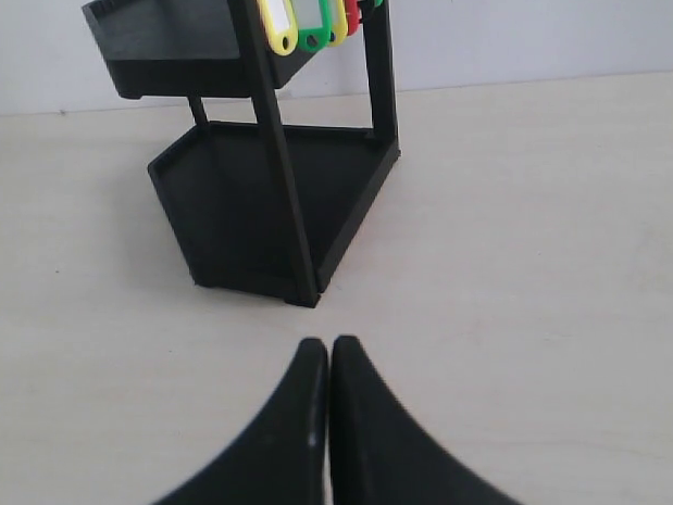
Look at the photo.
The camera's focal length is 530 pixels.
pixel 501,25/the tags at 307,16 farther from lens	pixel 501,25
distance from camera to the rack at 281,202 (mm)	330
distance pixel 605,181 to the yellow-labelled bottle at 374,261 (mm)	can't see any yellow-labelled bottle
